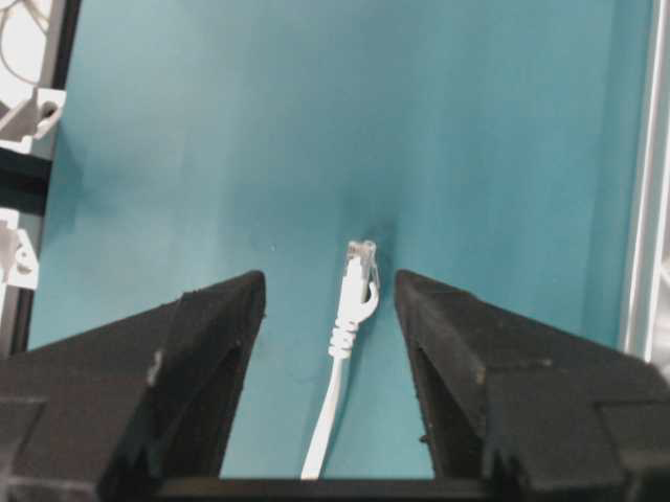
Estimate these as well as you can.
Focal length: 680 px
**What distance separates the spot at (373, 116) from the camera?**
~24.1 centimetres.

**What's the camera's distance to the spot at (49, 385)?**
~8.1 centimetres.

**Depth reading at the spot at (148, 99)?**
~25.3 centimetres.

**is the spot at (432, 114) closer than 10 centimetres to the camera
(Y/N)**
N.

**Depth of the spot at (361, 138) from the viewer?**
~24.1 centimetres.

